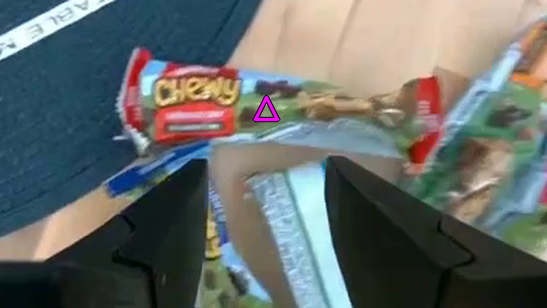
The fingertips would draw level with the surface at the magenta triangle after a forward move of 2 inches.
